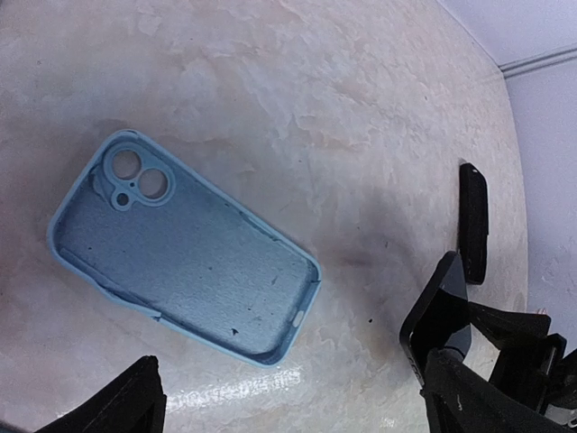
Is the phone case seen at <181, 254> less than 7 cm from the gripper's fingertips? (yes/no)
no
